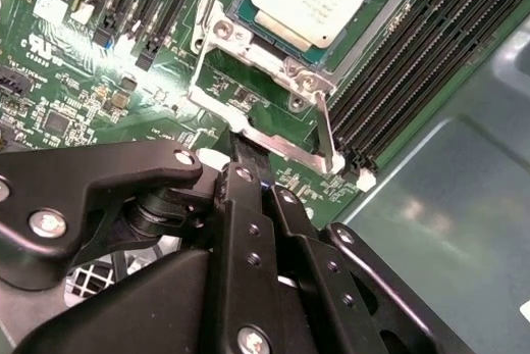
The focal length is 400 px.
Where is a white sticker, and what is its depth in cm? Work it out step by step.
Position in the image: (51, 8)
Edge pixels: (37, 2), (64, 14)
Span in the image = sqrt((64 - 37)^2 + (14 - 2)^2) = 30 px
Physical span ≈ 1.3 cm
Distance from the camera = focal length * physical span / span in the image = 400 * 1.3 / 30 = 17.3 cm
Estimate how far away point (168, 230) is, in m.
0.114
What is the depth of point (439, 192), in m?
0.181
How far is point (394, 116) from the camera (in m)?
0.202
